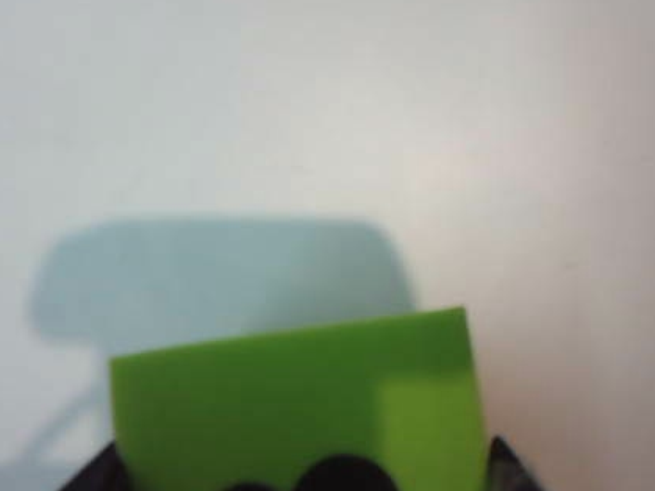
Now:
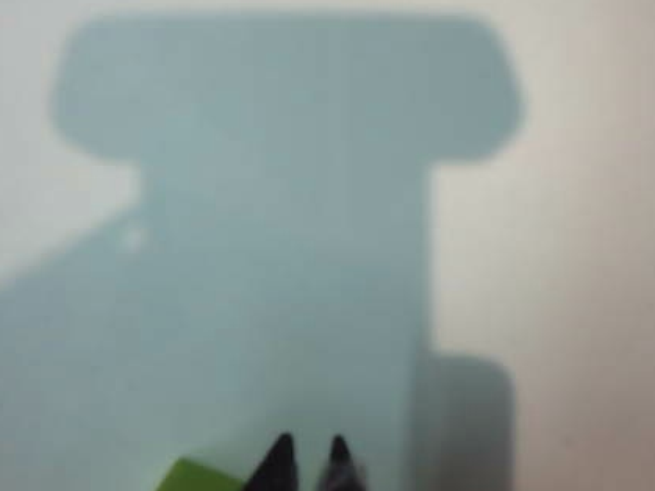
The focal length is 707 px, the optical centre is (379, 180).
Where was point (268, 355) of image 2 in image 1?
[317, 241]
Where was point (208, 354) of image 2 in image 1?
[268, 249]
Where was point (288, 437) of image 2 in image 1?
on the gripper
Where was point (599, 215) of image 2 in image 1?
[547, 78]
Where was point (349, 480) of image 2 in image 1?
on the gripper
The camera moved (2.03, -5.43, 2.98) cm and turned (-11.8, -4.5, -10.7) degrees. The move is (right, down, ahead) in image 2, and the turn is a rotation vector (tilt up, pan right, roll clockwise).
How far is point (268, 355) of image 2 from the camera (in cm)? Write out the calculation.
In image 1: (317, 241)
Lens distortion: small
Without the rotation = (317, 241) rotated by (11.8, 4.5, 10.7) degrees = (376, 88)
Parallax in y = 88 − 355 = -267 px
Pixels from centre = 88 − 180 = -92 px
Depth = (focal length × move down − pixels from centre × move ahead) / parallax = (707 × (-5.43) − (-92) × 2.98) / (-267) = (-3839.01 − (-274.16)) / (-267) = -3564.85 / (-267) = 13.4 cm
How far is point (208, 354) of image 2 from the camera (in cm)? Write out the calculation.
In image 1: (268, 249)
Lens distortion: small
Without the rotation = (268, 249) rotated by (11.8, 4.5, 10.7) degrees = (327, 87)
Parallax in y = 87 − 354 = -267 px
Pixels from centre = 87 − 180 = -93 px
Depth = (focal length × move down − pixels from centre × move ahead) / parallax = (707 × (-5.43) − (-93) × 2.98) / (-267) = (-3839.01 − (-277.14)) / (-267) = -3561.87 / (-267) = 13.3 cm
